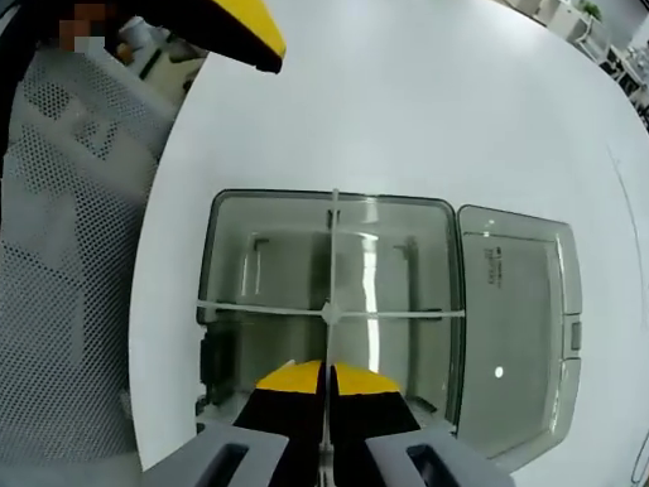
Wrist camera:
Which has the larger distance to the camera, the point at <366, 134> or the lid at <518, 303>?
the point at <366, 134>

